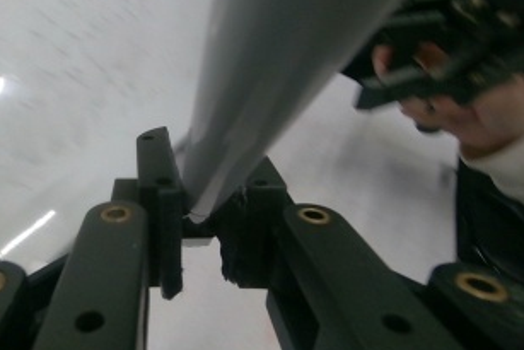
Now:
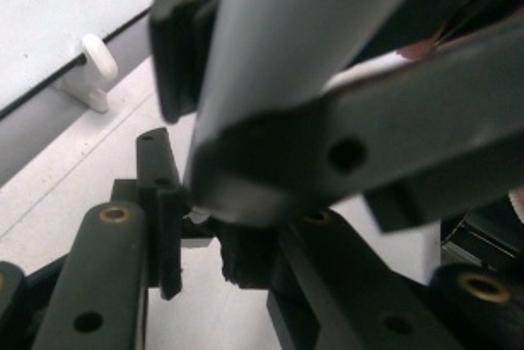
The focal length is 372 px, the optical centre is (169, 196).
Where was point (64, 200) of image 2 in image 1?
hidden
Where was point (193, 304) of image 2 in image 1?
hidden
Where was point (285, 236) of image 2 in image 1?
on the gripper
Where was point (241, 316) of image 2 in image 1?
hidden
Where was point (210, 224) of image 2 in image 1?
on the gripper
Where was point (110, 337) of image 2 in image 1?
on the gripper
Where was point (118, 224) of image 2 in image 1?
on the gripper
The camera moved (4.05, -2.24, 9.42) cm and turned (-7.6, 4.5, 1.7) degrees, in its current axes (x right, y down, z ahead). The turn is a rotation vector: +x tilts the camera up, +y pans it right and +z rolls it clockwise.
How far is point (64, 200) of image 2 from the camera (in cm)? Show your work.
In image 1: hidden, so can't triangulate
Depth ≈ 16.7 cm
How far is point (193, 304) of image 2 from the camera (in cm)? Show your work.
In image 1: hidden, so can't triangulate
Depth ≈ 15.8 cm
